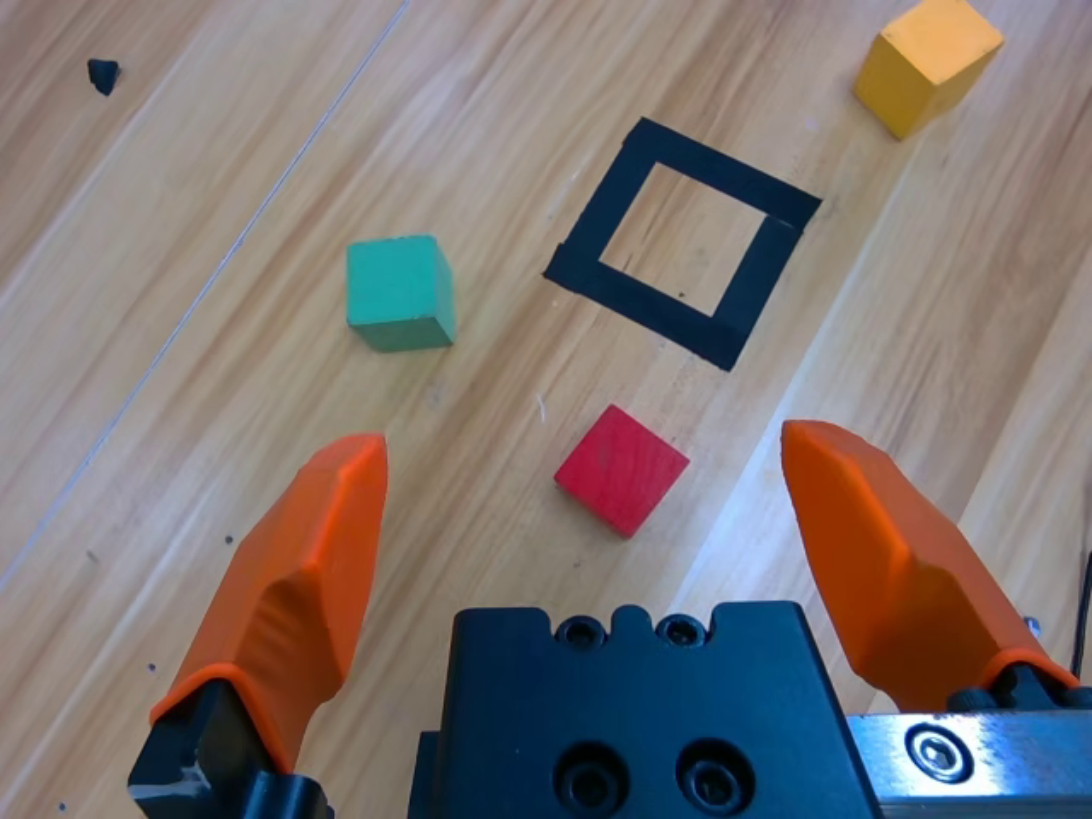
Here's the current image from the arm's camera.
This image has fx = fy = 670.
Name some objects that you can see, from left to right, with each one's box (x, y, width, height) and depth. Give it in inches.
1. small black plastic piece: [87, 58, 34, 38]; 15.2 in
2. green cube: [346, 235, 110, 116]; 11.7 in
3. small black plastic piece: [408, 602, 474, 217]; 2.7 in
4. black tape square: [543, 118, 278, 252]; 12.7 in
5. red cube: [555, 404, 134, 133]; 10.8 in
6. orange cube: [855, 0, 148, 138]; 11.8 in

